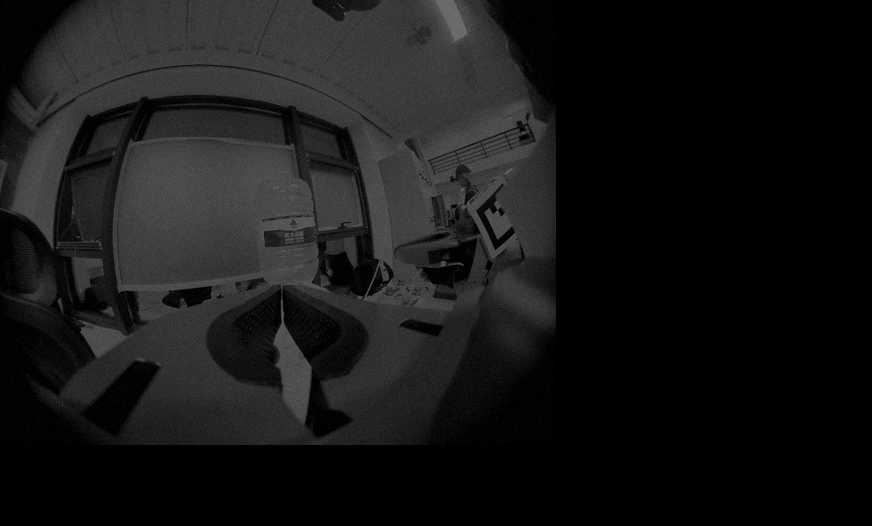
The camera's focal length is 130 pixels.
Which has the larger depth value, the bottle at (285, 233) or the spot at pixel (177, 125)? the spot at pixel (177, 125)
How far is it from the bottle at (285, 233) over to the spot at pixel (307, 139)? 1.441 meters
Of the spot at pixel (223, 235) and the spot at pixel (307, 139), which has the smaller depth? the spot at pixel (223, 235)
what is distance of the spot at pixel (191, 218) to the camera 0.843 meters
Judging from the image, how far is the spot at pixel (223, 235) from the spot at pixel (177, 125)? 1.134 meters
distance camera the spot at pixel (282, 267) 0.426 meters
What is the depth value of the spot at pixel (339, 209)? 1.379 meters
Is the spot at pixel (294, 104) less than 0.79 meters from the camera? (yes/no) no
